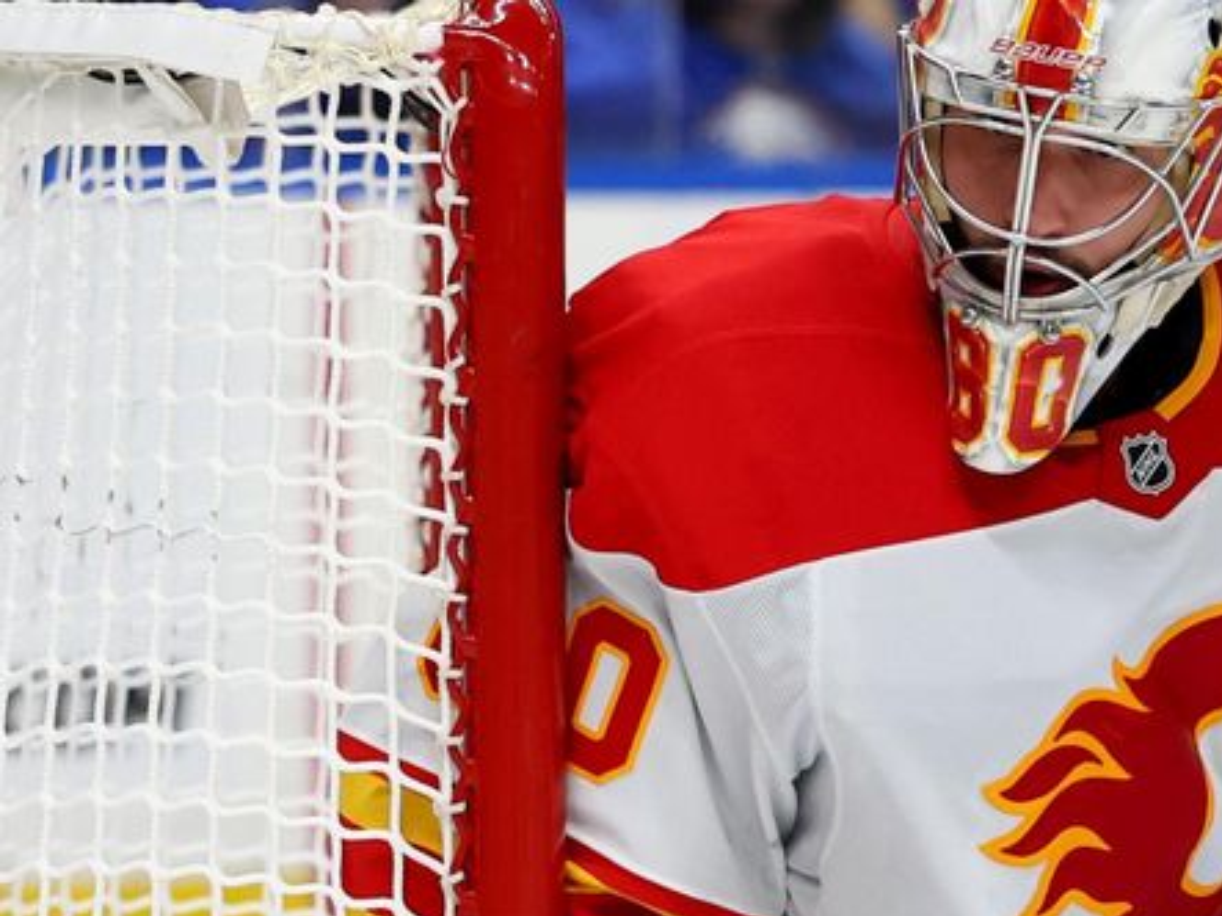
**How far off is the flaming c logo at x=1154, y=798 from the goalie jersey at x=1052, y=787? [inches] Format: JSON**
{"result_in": 2.6}

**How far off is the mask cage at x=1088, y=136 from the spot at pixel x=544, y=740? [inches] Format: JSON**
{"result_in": 18.6}

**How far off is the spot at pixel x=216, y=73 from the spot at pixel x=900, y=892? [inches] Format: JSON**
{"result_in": 24.2}

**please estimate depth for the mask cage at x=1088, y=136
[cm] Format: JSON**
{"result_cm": 289.9}

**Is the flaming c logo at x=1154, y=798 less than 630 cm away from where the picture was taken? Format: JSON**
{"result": true}

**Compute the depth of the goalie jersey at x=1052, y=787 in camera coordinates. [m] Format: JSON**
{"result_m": 3.011}

